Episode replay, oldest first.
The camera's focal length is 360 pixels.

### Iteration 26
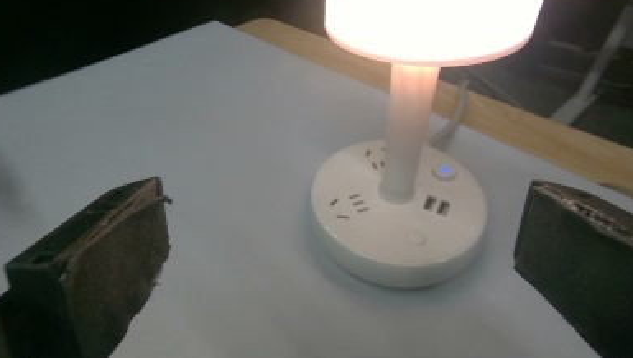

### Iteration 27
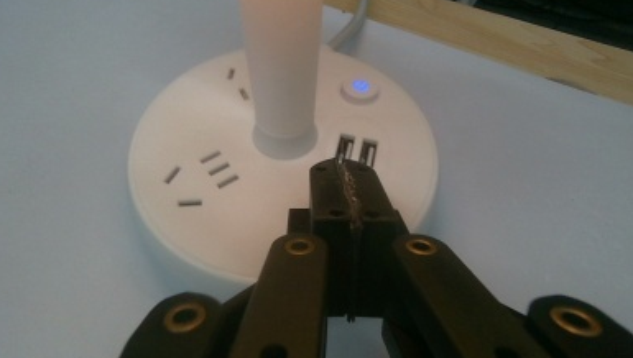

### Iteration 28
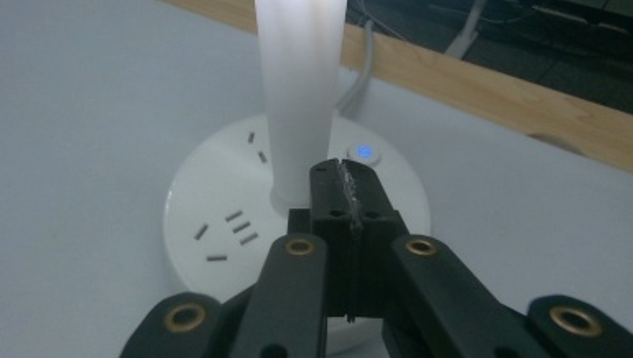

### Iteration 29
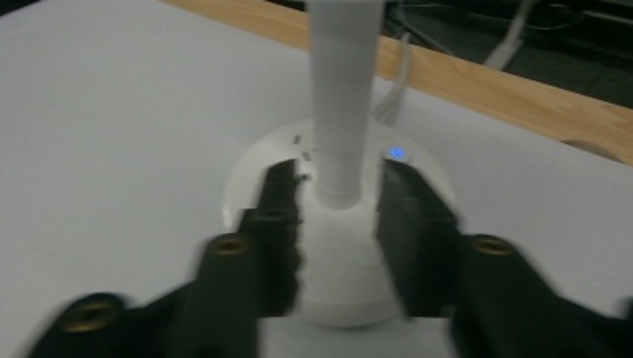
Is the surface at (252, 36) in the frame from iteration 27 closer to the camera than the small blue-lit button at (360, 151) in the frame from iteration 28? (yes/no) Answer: yes
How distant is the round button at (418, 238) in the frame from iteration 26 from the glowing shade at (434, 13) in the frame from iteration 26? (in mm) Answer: 130
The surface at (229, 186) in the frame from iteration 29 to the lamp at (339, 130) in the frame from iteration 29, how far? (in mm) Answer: 74
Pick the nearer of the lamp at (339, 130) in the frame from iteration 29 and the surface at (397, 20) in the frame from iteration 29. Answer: lamp at (339, 130) in the frame from iteration 29
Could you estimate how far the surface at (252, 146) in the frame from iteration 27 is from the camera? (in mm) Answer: 130
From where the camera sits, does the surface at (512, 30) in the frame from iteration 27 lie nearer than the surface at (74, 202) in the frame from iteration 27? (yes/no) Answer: no
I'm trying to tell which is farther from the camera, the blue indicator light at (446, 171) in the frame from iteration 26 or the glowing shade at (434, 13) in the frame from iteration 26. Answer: blue indicator light
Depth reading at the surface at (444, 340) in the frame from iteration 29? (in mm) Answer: 163
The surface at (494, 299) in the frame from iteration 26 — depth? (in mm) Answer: 218
